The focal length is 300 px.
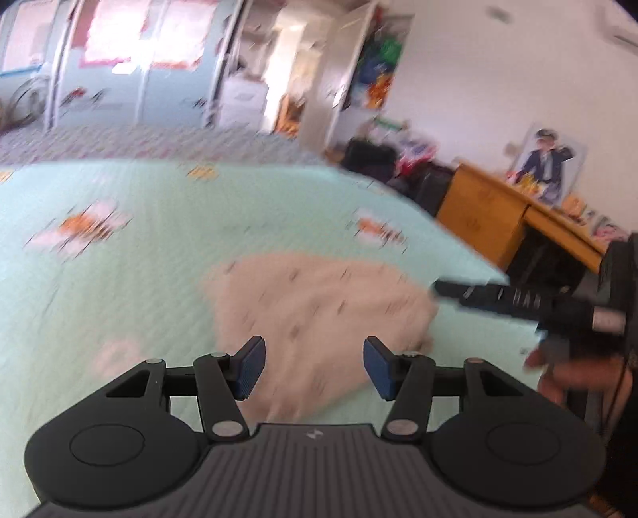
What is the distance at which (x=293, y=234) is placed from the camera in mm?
516

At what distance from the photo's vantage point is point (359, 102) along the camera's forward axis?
2.446 meters

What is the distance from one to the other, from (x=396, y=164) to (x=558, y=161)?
101.8 centimetres

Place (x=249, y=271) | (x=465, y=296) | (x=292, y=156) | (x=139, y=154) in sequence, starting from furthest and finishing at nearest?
(x=292, y=156), (x=139, y=154), (x=249, y=271), (x=465, y=296)

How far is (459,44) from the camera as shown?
1.509 meters

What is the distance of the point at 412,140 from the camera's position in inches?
74.90

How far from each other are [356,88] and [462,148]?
127.0 centimetres

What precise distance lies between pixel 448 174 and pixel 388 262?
115.6 cm

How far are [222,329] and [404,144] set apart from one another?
2007mm

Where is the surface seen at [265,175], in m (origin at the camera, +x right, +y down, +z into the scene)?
(-0.132, -0.254, 0.769)

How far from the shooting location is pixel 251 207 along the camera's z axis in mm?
569

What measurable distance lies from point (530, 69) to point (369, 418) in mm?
2070

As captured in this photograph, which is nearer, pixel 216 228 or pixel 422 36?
pixel 216 228

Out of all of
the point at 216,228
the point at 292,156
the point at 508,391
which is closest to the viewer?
the point at 508,391

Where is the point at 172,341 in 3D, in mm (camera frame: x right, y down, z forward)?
(-134, 69, 252)

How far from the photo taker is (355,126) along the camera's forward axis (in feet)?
8.115

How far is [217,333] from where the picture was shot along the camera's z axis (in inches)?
11.02

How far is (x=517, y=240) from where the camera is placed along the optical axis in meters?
1.112

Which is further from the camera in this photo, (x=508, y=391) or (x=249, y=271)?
(x=249, y=271)

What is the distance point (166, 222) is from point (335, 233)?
1.021ft

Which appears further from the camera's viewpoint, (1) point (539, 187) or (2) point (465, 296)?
(1) point (539, 187)

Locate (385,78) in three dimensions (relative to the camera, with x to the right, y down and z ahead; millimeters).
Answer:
(628, -1693, 2181)

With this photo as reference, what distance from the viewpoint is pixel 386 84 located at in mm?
2181
